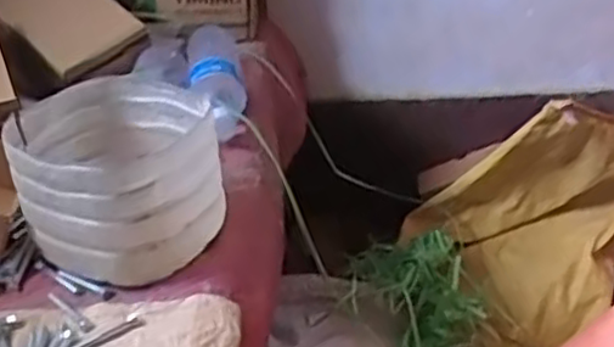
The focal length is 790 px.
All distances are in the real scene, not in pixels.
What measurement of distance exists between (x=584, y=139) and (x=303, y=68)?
438 mm

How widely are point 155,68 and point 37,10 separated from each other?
239mm

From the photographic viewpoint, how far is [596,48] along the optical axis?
1.236 metres

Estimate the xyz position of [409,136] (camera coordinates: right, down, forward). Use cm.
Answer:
(17.0, -6.1, 131.2)

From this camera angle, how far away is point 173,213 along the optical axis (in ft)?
2.063

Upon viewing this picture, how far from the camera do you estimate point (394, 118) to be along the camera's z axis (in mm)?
1311

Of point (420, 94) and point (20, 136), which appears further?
point (420, 94)

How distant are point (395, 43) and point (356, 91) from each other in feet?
0.395

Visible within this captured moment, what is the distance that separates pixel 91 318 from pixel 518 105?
35.92 inches

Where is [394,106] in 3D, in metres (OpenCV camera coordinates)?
(0.147, -0.112, 1.321)

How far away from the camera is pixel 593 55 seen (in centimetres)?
124.6

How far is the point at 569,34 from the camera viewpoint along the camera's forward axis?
123.1cm

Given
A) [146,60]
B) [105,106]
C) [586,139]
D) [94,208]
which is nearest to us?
[94,208]

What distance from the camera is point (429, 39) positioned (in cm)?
125.4

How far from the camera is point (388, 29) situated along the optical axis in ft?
4.056

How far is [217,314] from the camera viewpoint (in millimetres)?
612

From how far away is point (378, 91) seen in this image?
1327 millimetres

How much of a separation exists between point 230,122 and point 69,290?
0.860 ft

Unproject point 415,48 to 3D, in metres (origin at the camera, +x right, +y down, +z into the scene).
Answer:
(0.173, -0.200, 1.265)

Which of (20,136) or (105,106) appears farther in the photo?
(105,106)

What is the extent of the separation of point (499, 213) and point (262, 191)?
54.6cm

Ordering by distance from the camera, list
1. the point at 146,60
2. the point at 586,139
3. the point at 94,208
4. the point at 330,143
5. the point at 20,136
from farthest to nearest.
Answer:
1. the point at 330,143
2. the point at 586,139
3. the point at 146,60
4. the point at 20,136
5. the point at 94,208

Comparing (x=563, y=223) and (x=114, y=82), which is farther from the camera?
(x=563, y=223)
